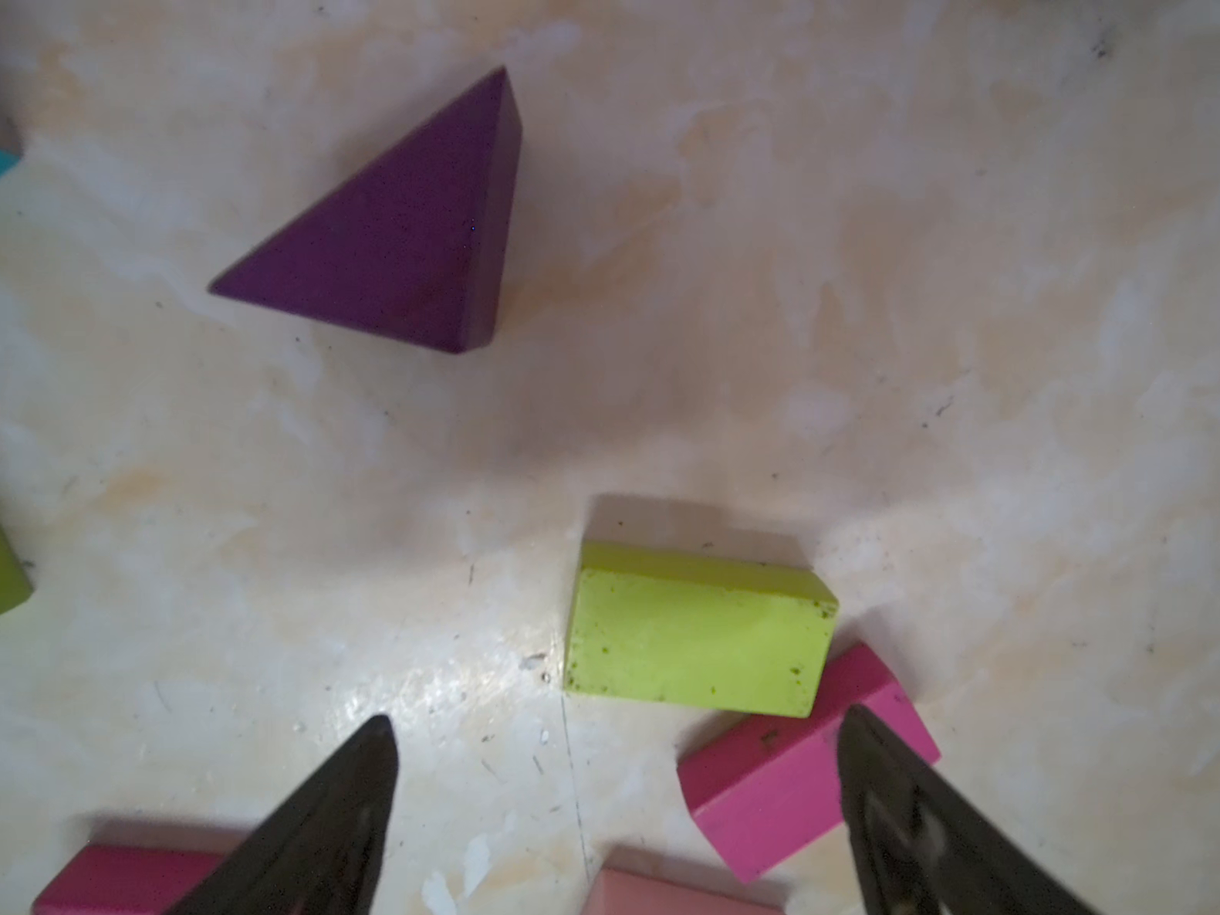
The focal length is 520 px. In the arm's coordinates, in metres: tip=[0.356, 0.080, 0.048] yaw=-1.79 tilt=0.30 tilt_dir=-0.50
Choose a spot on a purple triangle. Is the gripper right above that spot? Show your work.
Purple triangle: pixel (400, 234)
Spot straight below the gripper: (599, 674)
Gap right in the picture: about -0.034 m
Gap up in the picture: about 0.086 m
Picture right, in the arm's axes = (cos(yaw), sin(yaw)) = (cos(-1.79), sin(-1.79)) = (-0.217, -0.976)
Picture up, in the arm's axes = (-sin(yaw), cos(yaw)) = (0.976, -0.217)
Move = gap right * picture right + gap up * picture up = -0.034 * (-0.217, -0.976) + 0.086 * (0.976, -0.217) = (0.091, 0.015) m
Goal = tip + move = (0.356, 0.080) + (0.091, 0.015) = (0.447, 0.095) m
Distance to move = sqrt(0.091^2 + 0.015^2) = 0.092 m
Lined up (within 0.02 m)? 0.092 >= 0.02, so no
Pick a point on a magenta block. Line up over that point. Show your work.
Magenta block: pixel (786, 794)
Spot straight below the gripper: (599, 674)
Gap right in the picture: about 0.048 m
Gap up in the picture: about -0.034 m
Picture right, in the arm's axes = (cos(yaw), sin(yaw)) = (cos(-1.79), sin(-1.79)) = (-0.217, -0.976)
Picture up, in the arm's axes = (-sin(yaw), cos(yaw)) = (0.976, -0.217)
Move = gap right * picture right + gap up * picture up = 0.048 * (-0.217, -0.976) + (-0.034) * (0.976, -0.217) = (-0.044, -0.039) m
Goal = tip + move = (0.356, 0.080) + (-0.044, -0.039) = (0.312, 0.041) m
Distance to move = sqrt((-0.044)^2 + (-0.039)^2) = 0.059 m
Lined up before the move (within 0.02 m)? 0.059 >= 0.02, so no
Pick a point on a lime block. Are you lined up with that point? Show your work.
Lime block: pixel (698, 632)
Spot straight below the gripper: (599, 674)
Gap right in the picture: about 0.023 m
Gap up in the picture: about 0.009 m
Picture right, in the arm's axes = (cos(yaw), sin(yaw)) = (cos(-1.79), sin(-1.79)) = (-0.217, -0.976)
Picture up, in the arm's axes = (-sin(yaw), cos(yaw)) = (0.976, -0.217)
Move = gap right * picture right + gap up * picture up = 0.023 * (-0.217, -0.976) + 0.009 * (0.976, -0.217) = (0.004, -0.024) m
Goal = tip + move = (0.356, 0.080) + (0.004, -0.024) = (0.360, 0.056) m
Distance to move = sqrt(0.004^2 + (-0.024)^2) = 0.024 m
Lined up (within 0.02 m)? 0.024 >= 0.02, so no
